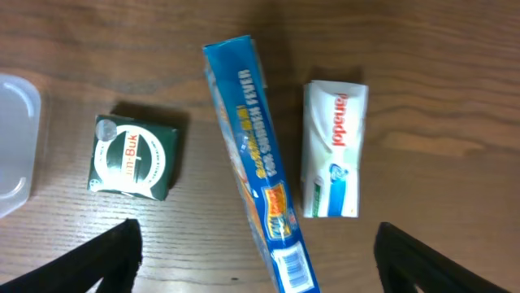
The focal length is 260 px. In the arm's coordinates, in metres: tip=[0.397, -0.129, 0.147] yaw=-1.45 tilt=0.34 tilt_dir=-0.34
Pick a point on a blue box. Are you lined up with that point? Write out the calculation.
Blue box: at (253, 155)
Going straight down, the gripper lands at: (241, 189)
Gap right in the image ~ 0.006 m
Gap up in the image ~ 0.023 m
Image right, in the arm's axes = (cos(yaw), sin(yaw)) = (cos(-1.45), sin(-1.45)) = (0.121, -0.993)
Image up, in the arm's axes = (-sin(yaw), cos(yaw)) = (0.993, 0.121)
Move = gap right * image right + gap up * image up = 0.006 * (0.121, -0.993) + 0.023 * (0.993, 0.121) = (0.024, -0.003) m
Target = tip + move = (0.397, -0.129) + (0.024, -0.003) = (0.421, -0.132) m
Length of the move = sqrt(0.024**2 + (-0.003)**2) = 0.024 m
Lined up (within 0.02 m)? 0.024 >= 0.02, so no
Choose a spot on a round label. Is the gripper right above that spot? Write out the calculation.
Round label: at (133, 159)
Going straight down, the gripper lands at: (241, 189)
Gap right in the image ~ -0.082 m
Gap up in the image ~ 0.009 m
Image right, in the arm's axes = (cos(yaw), sin(yaw)) = (cos(-1.45), sin(-1.45)) = (0.121, -0.993)
Image up, in the arm's axes = (-sin(yaw), cos(yaw)) = (0.993, 0.121)
Move = gap right * image right + gap up * image up = -0.082 * (0.121, -0.993) + 0.009 * (0.993, 0.121) = (-0.001, 0.083) m
Target = tip + move = (0.397, -0.129) + (-0.001, 0.083) = (0.396, -0.046) m
Length of the move = sqrt((-0.001)**2 + 0.083**2) = 0.083 m
Lined up (within 0.02 m)? 0.083 >= 0.02, so no
